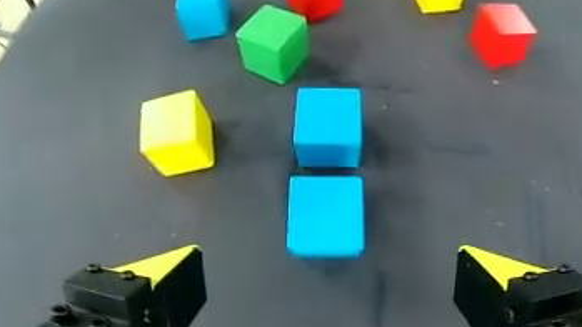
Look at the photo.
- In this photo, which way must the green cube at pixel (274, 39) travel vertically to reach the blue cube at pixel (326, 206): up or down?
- Down
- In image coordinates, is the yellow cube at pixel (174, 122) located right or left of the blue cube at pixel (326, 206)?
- Left
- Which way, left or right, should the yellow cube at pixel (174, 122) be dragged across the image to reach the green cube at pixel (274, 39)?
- Right
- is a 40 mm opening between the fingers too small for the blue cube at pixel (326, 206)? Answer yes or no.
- No
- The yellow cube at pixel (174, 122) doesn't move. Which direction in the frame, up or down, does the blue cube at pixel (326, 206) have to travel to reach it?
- Up
